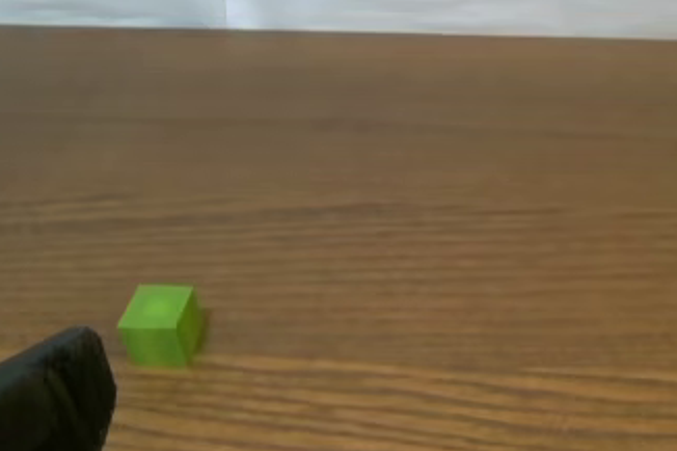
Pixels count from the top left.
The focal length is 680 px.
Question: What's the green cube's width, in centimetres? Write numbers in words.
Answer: four centimetres

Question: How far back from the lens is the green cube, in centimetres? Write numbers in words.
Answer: thirty centimetres

